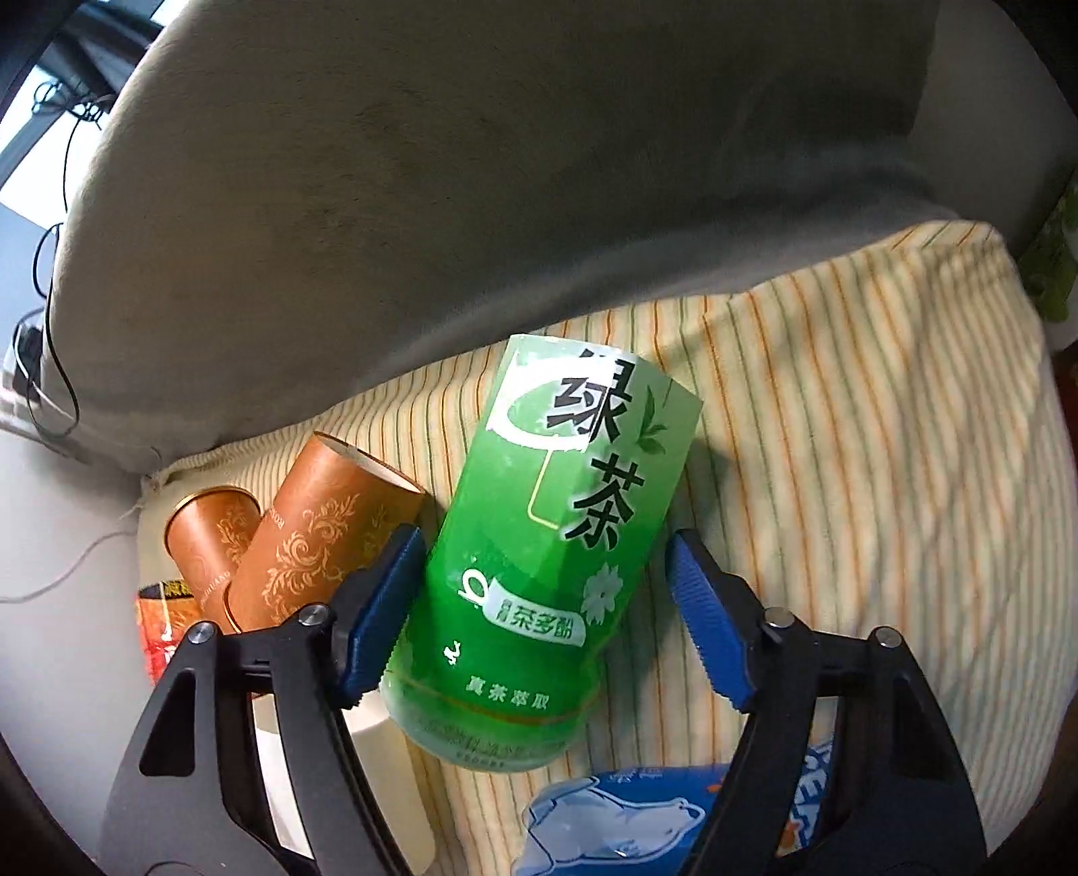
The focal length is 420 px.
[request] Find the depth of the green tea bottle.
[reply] 8.8 centimetres.
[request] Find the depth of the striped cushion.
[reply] 9.8 centimetres.
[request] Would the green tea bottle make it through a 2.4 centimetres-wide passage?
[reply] no
